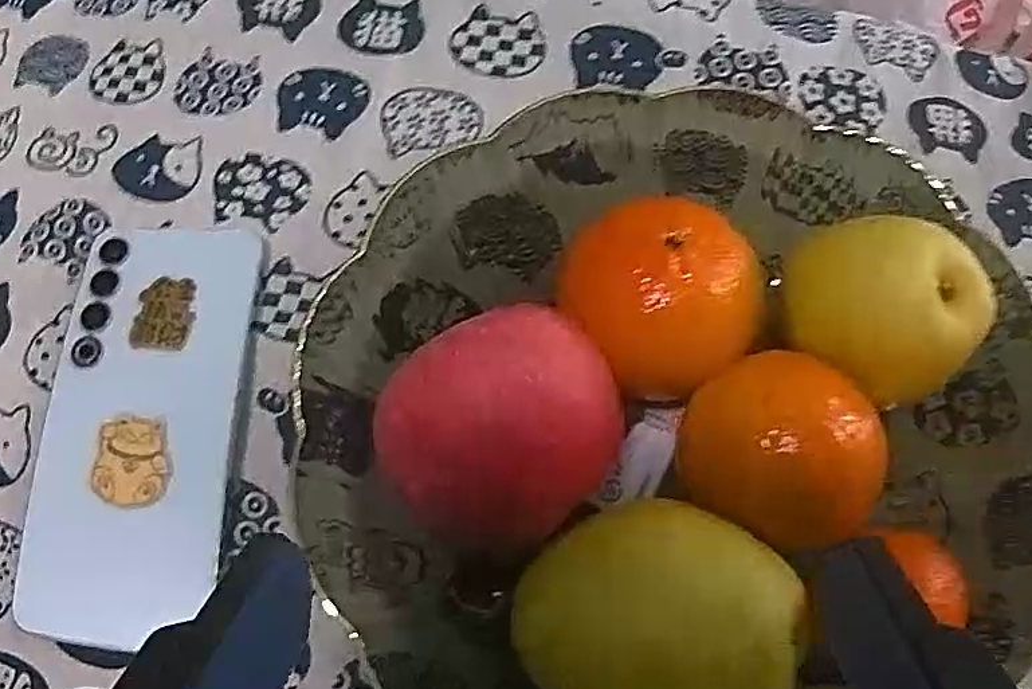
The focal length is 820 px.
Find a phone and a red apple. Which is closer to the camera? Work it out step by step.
Phone: pixel (124, 524), depth ≈ 24.0 cm
Red apple: pixel (497, 427), depth ≈ 21.3 cm
Depths: 21.3 < 24.0
Closer to the camera: red apple
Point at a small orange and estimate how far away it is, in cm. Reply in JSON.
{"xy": [937, 567], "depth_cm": 21.3}
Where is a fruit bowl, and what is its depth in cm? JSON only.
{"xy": [474, 227], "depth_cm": 31.3}
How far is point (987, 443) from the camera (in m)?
0.270
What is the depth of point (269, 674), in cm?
9.7
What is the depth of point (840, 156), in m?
0.290
